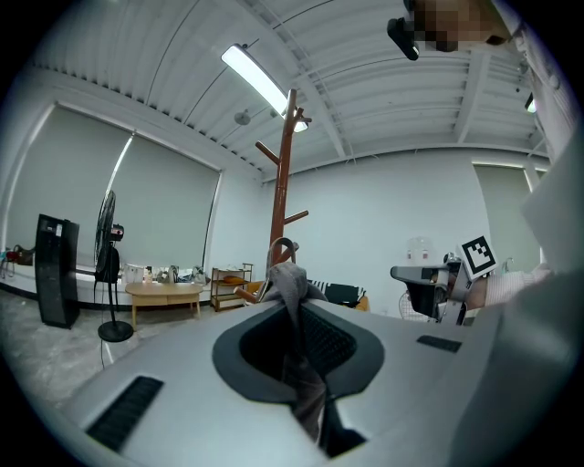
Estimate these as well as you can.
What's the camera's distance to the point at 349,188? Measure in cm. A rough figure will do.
207 cm
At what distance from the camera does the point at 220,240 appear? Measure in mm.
2287 mm
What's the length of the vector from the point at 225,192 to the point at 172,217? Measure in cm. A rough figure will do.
103 cm
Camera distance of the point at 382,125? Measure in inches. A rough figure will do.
56 in
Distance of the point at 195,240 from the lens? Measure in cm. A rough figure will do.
208 cm
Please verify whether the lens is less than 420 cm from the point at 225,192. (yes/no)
yes
